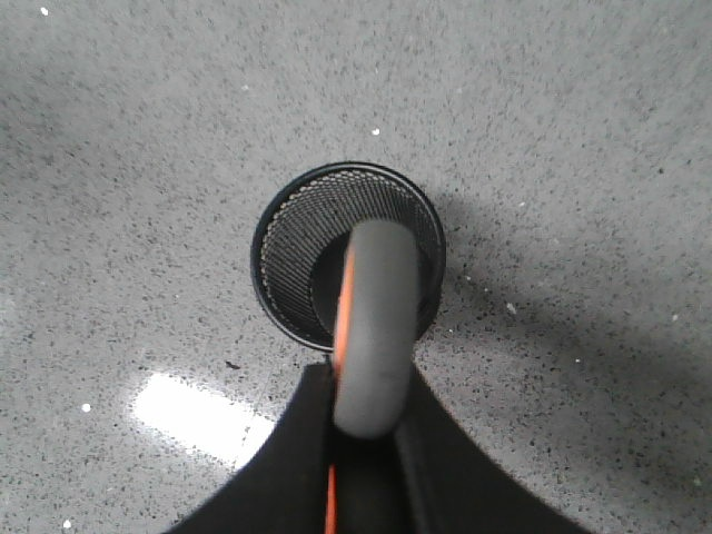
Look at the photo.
The distance between the lens and point column 209, row 268 is 35.1cm.
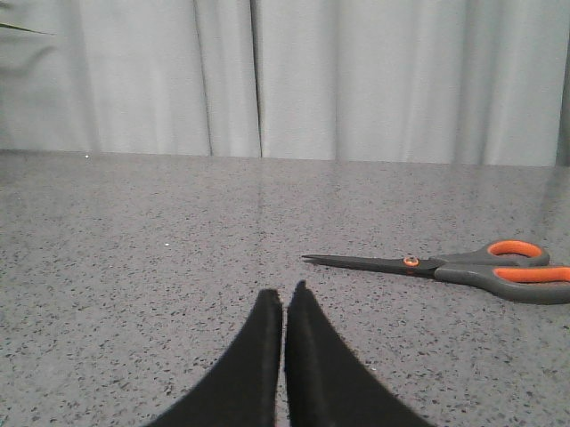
The distance between the lens and point column 517, row 221 is 42.0cm.
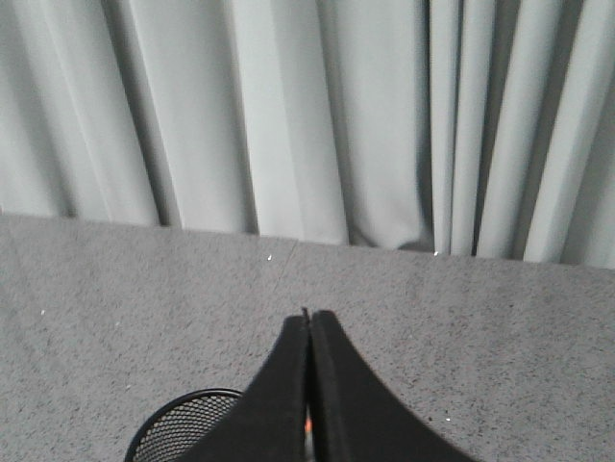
The distance between the lens and point column 525, row 426 is 38.6cm.
